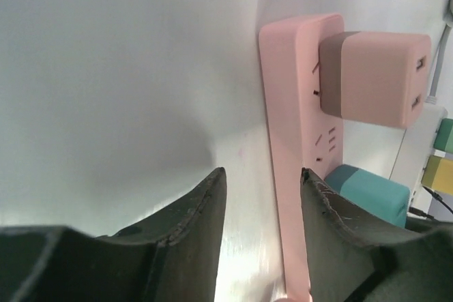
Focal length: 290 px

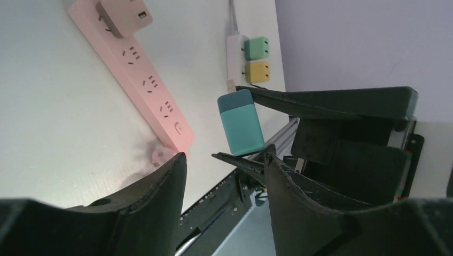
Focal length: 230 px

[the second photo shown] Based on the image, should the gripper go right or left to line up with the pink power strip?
Left
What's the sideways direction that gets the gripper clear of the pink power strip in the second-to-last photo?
Left
